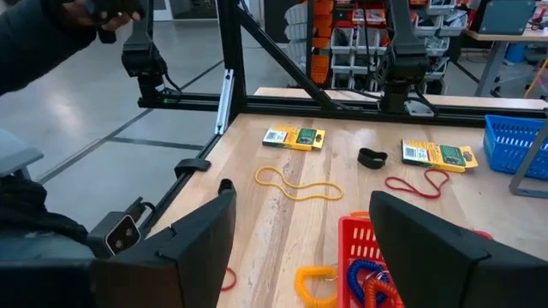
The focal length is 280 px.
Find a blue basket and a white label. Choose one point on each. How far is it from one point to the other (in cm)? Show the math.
Blue basket: at (510, 132), depth ≈ 50.3 cm
White label: at (413, 153), depth ≈ 49.3 cm
Difference in the image plane ≈ 18.8 cm
Depth difference = 50.3 - 49.3 = 1.0 cm
Distance = √(difference in the image plane² + depth difference²) = √(18.8² + 1.0²) = 18.8 cm
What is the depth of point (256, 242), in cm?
35.6
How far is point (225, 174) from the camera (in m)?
0.479
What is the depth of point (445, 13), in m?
1.783
